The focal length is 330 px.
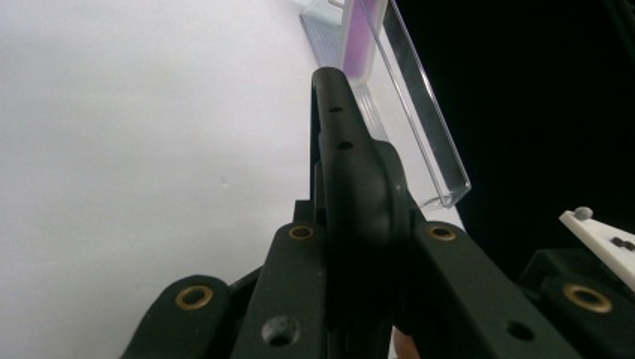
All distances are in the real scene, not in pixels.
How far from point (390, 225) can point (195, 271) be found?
150 mm

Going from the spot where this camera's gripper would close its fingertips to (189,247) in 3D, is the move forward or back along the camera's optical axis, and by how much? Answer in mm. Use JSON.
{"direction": "forward", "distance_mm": 77}

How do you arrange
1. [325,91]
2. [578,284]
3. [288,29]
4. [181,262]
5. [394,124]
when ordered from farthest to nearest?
[394,124]
[288,29]
[181,262]
[325,91]
[578,284]

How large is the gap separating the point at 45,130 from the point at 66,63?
0.042 m

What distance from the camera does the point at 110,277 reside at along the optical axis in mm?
155

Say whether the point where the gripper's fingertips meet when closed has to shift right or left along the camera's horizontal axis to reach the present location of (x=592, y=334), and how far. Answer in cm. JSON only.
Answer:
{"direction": "right", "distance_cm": 3.4}

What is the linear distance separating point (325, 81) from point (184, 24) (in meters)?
0.167

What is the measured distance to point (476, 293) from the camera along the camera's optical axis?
0.056 metres

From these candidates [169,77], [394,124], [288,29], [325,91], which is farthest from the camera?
[394,124]

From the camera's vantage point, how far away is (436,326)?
0.064 metres

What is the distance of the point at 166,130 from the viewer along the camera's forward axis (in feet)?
0.663

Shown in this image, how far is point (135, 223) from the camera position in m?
0.171

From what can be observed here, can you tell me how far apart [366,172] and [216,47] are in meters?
0.226

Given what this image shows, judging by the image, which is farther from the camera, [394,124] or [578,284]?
[394,124]

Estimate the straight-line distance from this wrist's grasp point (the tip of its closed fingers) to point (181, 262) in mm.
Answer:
120

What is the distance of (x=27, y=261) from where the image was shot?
0.136 m

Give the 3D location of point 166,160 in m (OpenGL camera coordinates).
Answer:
(-0.091, 0.011, -0.196)

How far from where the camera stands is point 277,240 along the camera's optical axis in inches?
2.95

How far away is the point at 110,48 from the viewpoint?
192 mm

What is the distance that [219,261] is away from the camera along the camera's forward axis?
0.199 metres

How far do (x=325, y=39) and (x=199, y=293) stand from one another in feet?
1.208

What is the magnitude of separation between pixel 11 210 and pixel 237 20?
219mm

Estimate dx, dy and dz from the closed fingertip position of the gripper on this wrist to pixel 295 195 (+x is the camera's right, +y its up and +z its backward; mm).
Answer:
(-28, -11, -155)

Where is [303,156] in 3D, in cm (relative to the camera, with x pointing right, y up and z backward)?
(-1.3, 2.1, -29.0)

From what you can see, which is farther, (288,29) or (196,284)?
(288,29)

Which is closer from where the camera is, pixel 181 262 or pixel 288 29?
pixel 181 262

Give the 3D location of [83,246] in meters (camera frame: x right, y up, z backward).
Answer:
(-0.110, -0.031, -0.151)
